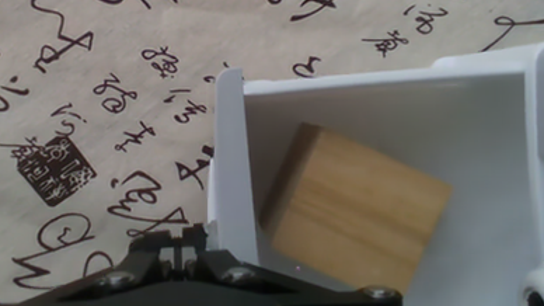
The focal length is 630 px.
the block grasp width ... 6.7 cm
